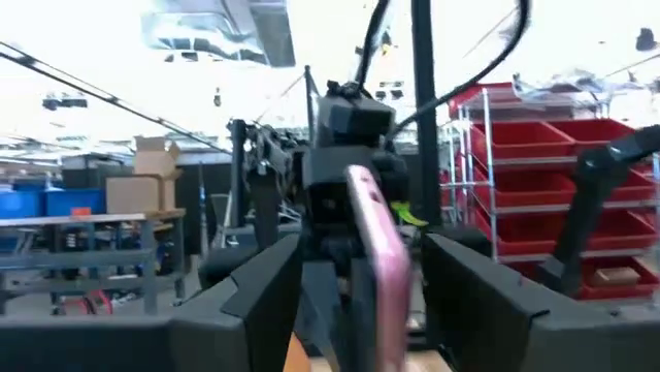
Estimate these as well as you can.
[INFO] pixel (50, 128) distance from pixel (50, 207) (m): 1.84
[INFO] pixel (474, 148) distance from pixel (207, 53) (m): 3.18
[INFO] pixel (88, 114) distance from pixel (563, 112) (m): 4.98
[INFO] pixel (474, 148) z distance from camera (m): 2.46
